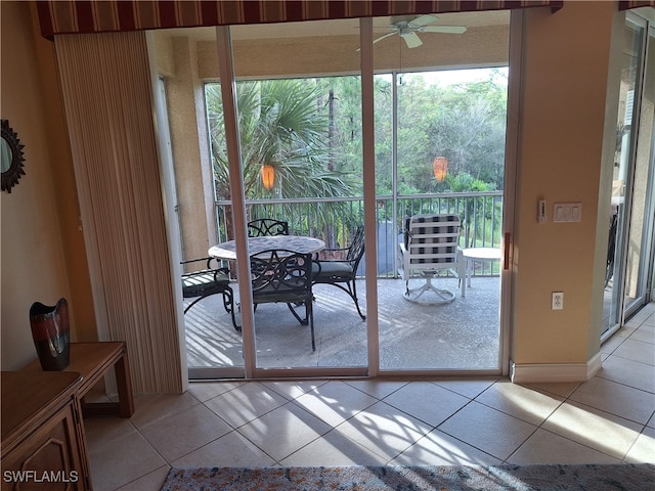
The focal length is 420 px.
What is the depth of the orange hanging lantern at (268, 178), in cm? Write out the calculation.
Edge pixels: (267, 163), (269, 190)
Physical size ≈ 17.4 cm
Apparent size = √((269 - 267)² + (190 - 163)²) = 27 px
Distance from the camera = focal length · physical size / apparent size = 420 · 17.4 / 27 = 270.7 cm
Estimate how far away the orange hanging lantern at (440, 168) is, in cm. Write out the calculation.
Edge pixels: (441, 155), (440, 182)
Physical size ≈ 17.7 cm
Apparent size = √((441 - 440)² + (182 - 155)²) = 27 px
Distance from the camera = focal length · physical size / apparent size = 420 · 17.7 / 27 = 275.3 cm
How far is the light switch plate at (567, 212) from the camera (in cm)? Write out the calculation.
Edge pixels: (552, 212), (581, 212)
Physical size ≈ 16.4 cm
Apparent size = 581 - 552 = 29 px
Distance from the camera = focal length · physical size / apparent size = 420 · 16.4 / 29 = 237.5 cm
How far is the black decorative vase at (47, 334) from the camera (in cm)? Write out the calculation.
Edge pixels: (40, 302), (48, 371)
Physical size ≈ 32.2 cm
Apparent size = √((48 - 40)² + (371 - 302)²) = 69 px
Distance from the camera = focal length · physical size / apparent size = 420 · 32.2 / 69 = 196.0 cm
